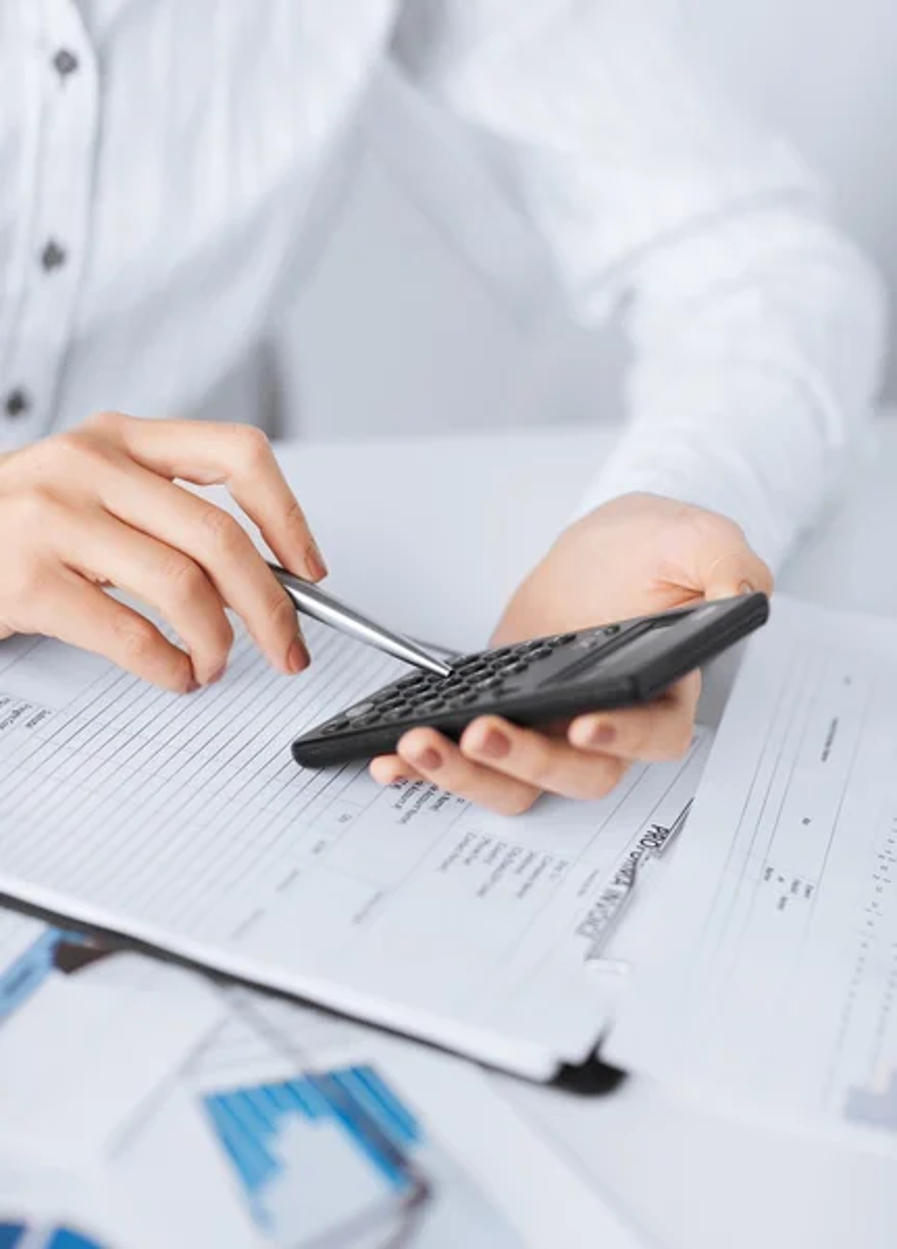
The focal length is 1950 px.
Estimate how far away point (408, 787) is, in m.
0.545
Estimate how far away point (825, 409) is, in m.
0.766
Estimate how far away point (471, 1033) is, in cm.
45.8
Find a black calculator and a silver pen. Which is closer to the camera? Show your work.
Black calculator: pixel (540, 681), depth ≈ 50.6 cm
Silver pen: pixel (354, 623), depth ≈ 57.7 cm
Depths: 50.6 < 57.7
Closer to the camera: black calculator
